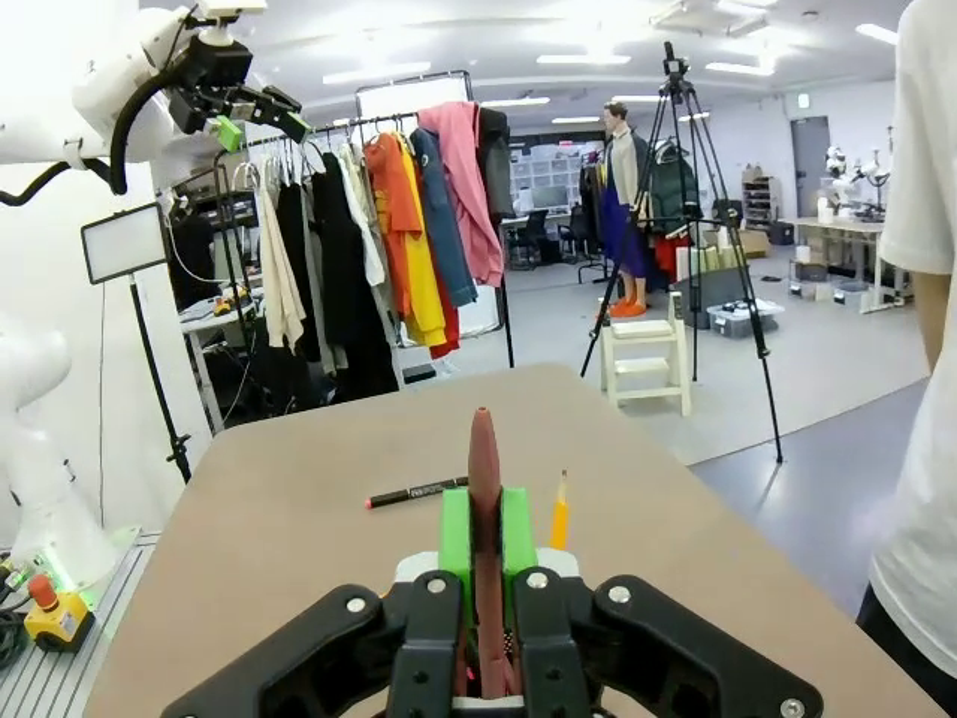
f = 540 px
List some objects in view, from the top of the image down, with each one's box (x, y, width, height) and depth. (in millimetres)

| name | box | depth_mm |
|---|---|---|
| black tripod | [580, 42, 204, 422] | 2104 |
| pink garment | [417, 102, 87, 185] | 1831 |
| clothed mannequin | [603, 103, 44, 216] | 4529 |
| orange shirt | [365, 135, 58, 182] | 1796 |
| yellow garment | [399, 142, 47, 205] | 1886 |
| grey storage box | [793, 262, 35, 21] | 4844 |
| grey storage box | [833, 289, 37, 24] | 4024 |
| white step stool | [601, 292, 91, 124] | 2662 |
| grey storage box | [707, 305, 77, 35] | 3625 |

